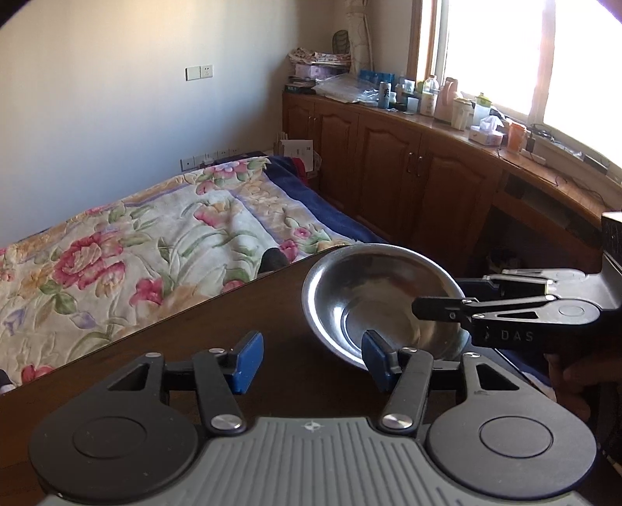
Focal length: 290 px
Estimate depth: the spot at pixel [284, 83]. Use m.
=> 1.696 meters
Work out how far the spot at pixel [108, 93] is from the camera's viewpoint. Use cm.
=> 108.1 centimeters
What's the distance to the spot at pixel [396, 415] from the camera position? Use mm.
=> 62 millimeters
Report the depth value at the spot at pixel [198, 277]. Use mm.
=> 661 millimeters
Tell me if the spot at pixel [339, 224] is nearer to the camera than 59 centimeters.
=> no
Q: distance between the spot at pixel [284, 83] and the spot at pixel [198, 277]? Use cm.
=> 167.3 centimeters
